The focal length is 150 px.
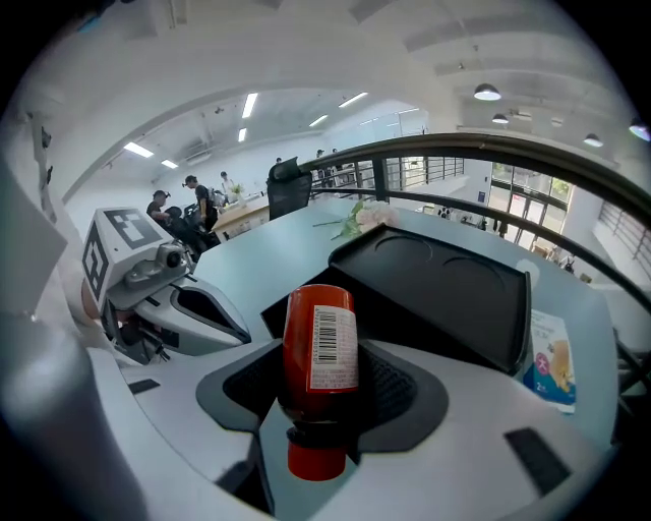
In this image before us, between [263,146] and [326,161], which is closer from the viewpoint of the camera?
[326,161]

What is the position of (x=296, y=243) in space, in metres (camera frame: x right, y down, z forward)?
(-0.084, -0.062, 0.480)

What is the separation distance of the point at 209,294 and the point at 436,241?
1.035 feet

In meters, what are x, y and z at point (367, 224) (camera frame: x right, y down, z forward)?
(0.111, -0.097, 0.366)

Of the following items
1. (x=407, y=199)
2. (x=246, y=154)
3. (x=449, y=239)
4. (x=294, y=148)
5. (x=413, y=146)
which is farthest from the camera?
(x=294, y=148)

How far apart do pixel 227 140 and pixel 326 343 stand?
17.937 feet

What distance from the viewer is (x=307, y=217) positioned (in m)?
0.678

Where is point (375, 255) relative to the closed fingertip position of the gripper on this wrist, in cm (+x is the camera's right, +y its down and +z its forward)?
(8.5, -6.4, 11.1)

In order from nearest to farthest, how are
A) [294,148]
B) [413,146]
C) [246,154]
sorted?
[413,146], [246,154], [294,148]

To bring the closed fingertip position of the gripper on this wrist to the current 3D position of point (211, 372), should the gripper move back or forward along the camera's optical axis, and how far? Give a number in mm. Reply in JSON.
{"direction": "back", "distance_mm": 56}

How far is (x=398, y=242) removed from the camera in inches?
9.04

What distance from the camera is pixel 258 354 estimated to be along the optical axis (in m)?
0.078

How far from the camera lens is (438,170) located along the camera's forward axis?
3357mm

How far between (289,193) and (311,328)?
4.198 feet

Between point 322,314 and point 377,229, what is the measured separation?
0.217m

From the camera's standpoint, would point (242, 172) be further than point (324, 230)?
Yes

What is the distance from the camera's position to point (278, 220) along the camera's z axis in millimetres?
763

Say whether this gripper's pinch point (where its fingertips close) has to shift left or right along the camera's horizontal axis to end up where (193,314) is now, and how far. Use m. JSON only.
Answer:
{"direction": "left", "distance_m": 0.108}

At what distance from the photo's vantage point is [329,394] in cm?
7.2

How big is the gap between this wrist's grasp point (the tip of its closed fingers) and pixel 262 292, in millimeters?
248

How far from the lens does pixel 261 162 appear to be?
3.954m

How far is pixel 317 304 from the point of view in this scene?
0.099 meters

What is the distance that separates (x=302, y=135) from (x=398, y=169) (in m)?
3.329

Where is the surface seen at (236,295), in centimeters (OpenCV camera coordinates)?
(-20.5, 7.7, 33.2)

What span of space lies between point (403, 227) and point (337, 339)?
0.422 meters

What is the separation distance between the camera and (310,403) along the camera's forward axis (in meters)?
0.071
